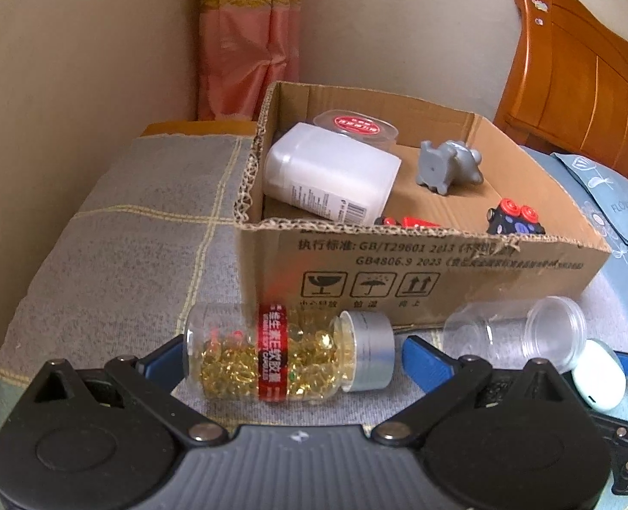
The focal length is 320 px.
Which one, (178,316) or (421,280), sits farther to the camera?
(178,316)

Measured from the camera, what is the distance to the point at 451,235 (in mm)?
131

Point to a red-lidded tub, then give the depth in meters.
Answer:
[356,124], 0.268 meters

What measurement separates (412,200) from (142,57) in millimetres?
456

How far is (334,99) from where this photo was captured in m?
0.312

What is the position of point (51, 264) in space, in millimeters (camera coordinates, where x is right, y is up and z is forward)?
(-191, -6, 176)

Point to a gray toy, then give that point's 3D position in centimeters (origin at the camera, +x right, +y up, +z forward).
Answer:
(451, 167), at (12.0, 7.7, 25.4)

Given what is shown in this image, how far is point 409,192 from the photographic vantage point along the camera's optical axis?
258mm

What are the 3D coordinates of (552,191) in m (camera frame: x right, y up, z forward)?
(0.207, 0.056, 0.216)

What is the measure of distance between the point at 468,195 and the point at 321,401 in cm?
23.3

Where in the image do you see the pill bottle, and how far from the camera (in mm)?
(290, 353), 130 mm

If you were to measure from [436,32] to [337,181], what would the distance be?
953mm

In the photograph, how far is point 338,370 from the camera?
0.135m

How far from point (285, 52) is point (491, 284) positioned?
653 mm

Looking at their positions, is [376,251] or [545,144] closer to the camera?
[376,251]

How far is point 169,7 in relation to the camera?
1.324 ft

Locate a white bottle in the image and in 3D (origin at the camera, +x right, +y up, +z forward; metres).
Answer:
(329, 173), at (0.009, 0.050, 0.194)

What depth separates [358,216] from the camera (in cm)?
19.6

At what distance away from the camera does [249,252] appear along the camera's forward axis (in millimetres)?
128

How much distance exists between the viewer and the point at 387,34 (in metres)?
0.794

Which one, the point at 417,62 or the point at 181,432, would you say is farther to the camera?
the point at 417,62

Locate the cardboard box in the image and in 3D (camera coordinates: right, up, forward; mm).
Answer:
(423, 270), at (51, -7, 144)
